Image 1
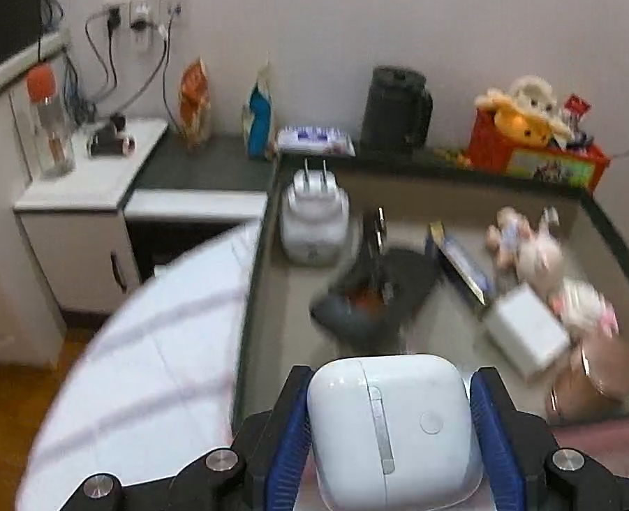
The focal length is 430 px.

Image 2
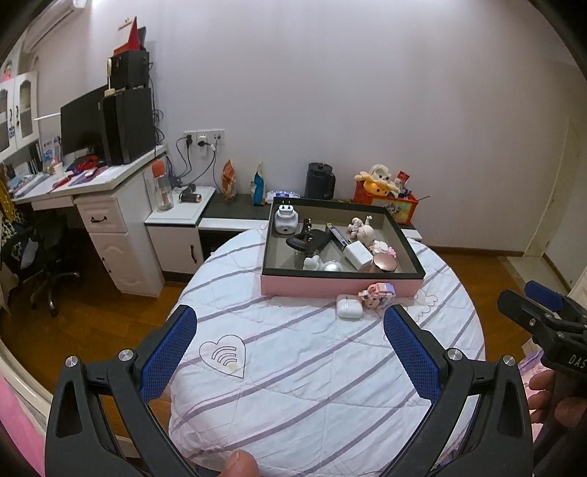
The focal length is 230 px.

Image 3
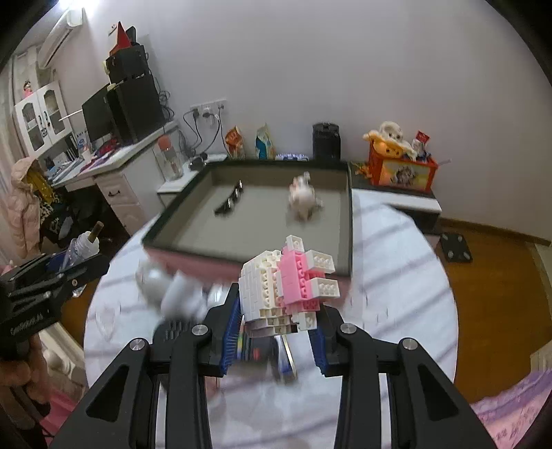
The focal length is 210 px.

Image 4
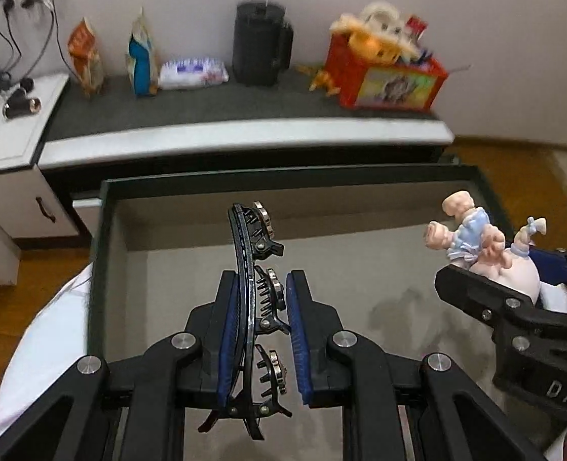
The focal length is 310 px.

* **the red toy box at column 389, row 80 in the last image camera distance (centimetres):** 76.6
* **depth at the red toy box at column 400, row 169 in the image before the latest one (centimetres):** 81.2
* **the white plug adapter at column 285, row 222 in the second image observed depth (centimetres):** 47.7
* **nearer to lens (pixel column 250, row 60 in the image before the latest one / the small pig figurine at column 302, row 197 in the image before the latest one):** small pig figurine at column 302, row 197 in the image before the latest one
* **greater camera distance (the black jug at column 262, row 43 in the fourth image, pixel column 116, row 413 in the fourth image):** black jug at column 262, row 43 in the fourth image
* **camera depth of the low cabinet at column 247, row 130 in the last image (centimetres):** 72.6
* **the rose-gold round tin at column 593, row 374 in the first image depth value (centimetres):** 19.4
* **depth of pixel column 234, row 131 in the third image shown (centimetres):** 106.5
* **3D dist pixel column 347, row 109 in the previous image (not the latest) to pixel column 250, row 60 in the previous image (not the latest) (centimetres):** 55.7
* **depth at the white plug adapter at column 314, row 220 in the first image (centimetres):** 30.5
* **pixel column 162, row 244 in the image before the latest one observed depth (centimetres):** 30.8
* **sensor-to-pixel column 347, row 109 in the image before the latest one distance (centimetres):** 89.3
